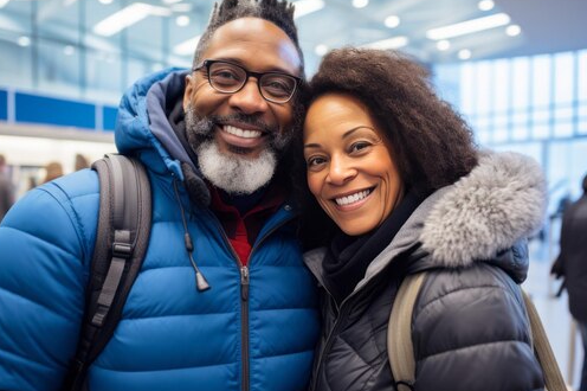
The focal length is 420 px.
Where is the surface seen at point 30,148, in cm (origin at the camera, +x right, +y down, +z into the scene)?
(-743, -132, 1159)

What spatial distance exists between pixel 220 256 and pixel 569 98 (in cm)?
2060

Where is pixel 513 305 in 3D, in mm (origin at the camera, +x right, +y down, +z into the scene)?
(522, 262, 1017)

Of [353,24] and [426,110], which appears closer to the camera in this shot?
[426,110]

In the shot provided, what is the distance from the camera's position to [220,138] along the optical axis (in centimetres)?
141

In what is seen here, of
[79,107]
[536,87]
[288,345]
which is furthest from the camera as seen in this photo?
[536,87]

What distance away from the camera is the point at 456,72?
18805 mm

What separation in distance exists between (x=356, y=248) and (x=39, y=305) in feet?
2.98

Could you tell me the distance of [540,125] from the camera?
19.0m

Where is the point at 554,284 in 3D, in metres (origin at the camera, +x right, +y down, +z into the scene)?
(5.11, 1.76, 8.41)

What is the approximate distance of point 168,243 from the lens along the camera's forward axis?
1.21 metres

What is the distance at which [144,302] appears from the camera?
3.70ft

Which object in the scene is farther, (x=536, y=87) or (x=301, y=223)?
(x=536, y=87)

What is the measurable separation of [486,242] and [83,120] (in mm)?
11433

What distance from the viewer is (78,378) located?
1.14 meters

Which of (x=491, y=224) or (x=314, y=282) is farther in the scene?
(x=314, y=282)

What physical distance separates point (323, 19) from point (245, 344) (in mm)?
13388

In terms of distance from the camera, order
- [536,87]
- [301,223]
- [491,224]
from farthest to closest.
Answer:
[536,87], [301,223], [491,224]

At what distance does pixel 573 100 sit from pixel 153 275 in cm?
2070

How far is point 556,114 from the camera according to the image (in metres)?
18.3

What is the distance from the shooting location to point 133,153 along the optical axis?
135 centimetres

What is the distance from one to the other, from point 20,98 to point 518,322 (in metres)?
11.2

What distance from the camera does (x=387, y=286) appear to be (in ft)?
3.94
